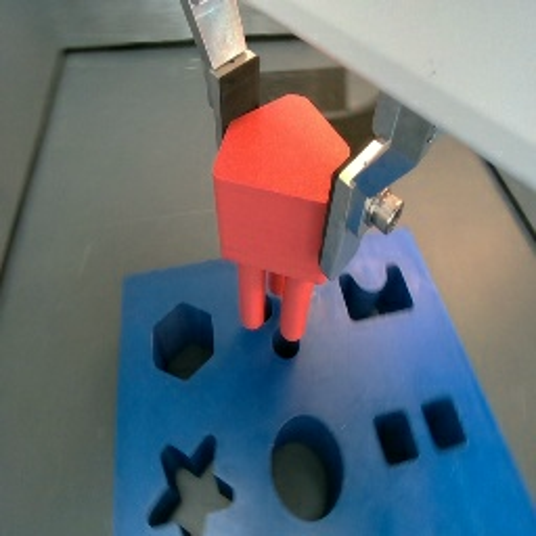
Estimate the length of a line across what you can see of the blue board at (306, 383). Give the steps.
True size: about 22.8 cm
Endpoints: (120, 383), (476, 383)
Size in the image = 476 - 120 = 356 px
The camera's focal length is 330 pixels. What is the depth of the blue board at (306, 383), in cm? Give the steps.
Distance = focal length * true size / size in the image = 330 * 22.8 / 356 = 21.1 cm
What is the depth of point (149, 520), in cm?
17.4
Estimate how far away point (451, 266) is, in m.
0.316
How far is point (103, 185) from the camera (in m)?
0.345
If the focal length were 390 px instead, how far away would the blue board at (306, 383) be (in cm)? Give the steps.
Distance = focal length * true size / size in the image = 390 * 22.8 / 356 = 25.0 cm
